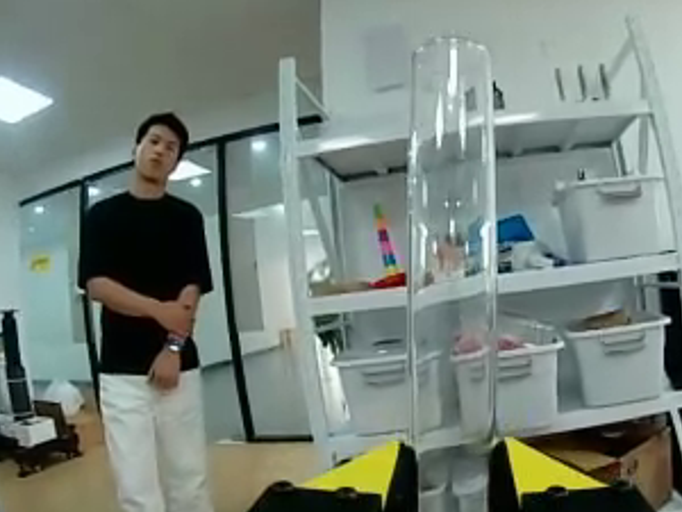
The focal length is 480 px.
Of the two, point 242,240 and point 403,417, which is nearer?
point 403,417

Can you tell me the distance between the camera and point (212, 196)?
12.130 feet

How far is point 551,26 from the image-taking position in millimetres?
1707

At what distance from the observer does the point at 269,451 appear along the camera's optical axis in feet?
10.335

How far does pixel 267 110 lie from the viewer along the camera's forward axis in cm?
342.3

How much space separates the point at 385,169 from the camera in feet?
5.874

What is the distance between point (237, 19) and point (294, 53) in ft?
1.665

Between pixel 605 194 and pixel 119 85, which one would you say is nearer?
pixel 605 194

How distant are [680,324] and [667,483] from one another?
56.7 cm

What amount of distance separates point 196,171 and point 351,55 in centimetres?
220.6

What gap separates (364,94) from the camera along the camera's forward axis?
1.909m

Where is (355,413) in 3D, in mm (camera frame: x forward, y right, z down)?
(1346, 30, 452)

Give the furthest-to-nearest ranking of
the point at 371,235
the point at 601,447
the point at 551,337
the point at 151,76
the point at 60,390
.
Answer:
the point at 60,390 → the point at 151,76 → the point at 371,235 → the point at 601,447 → the point at 551,337

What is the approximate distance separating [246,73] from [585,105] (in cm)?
259.9

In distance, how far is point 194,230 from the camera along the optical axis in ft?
5.678

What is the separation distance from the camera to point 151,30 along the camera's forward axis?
2619 mm

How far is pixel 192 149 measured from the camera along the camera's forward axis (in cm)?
373.8

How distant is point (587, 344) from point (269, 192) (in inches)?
106.51

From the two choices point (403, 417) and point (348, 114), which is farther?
point (348, 114)

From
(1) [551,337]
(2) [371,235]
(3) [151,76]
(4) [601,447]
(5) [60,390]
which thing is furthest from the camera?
(5) [60,390]

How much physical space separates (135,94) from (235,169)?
3.429ft

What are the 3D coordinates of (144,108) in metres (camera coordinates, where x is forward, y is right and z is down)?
(3.604, -1.675, -1.183)

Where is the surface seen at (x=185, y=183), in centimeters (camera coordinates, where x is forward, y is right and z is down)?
(383.5, -131.8, -59.3)
